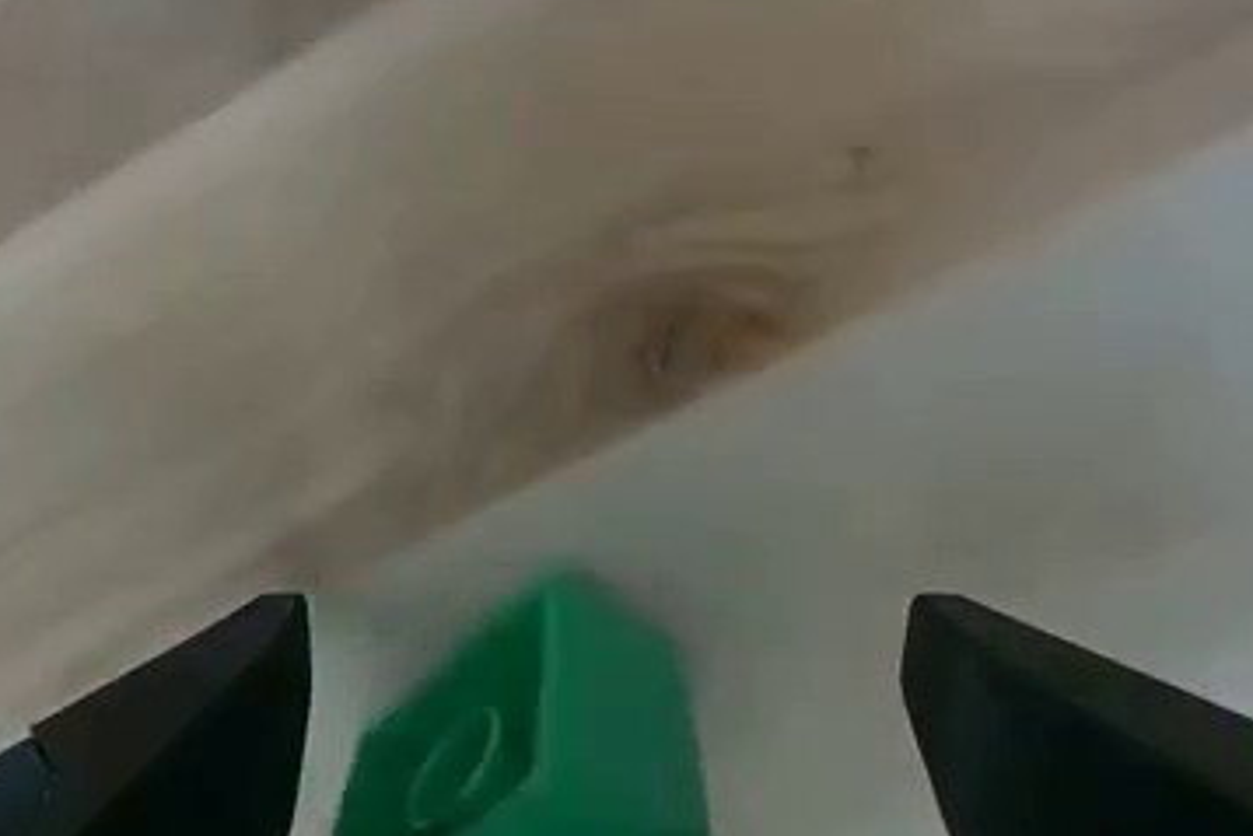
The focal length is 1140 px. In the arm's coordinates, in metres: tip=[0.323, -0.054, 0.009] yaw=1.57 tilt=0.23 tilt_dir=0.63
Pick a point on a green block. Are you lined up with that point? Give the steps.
Green block: pixel (526, 827)
Going straight down, the gripper lands at: (598, 648)
Error right in the image ~ -0.010 m
Error up in the image ~ 0.002 m
Image right, in the arm's axes = (cos(yaw), sin(yaw)) = (cos(1.57), sin(1.57)) = (0.001, 1.000)
Image up, in the arm's axes = (-sin(yaw), cos(yaw)) = (-1.000, 0.001)
Move = error right * image right + error up * image up = -0.010 * (0.001, 1.000) + 0.002 * (-1.000, 0.001) = (-0.002, -0.010) m
New position = tip + move = (0.323, -0.054) + (-0.002, -0.010) = (0.321, -0.064) m
Distance to move = sqrt((-0.002)**2 + (-0.010)**2) = 0.010 m
Lined up (within 0.02 m)? 0.010 < 0.02, so yes
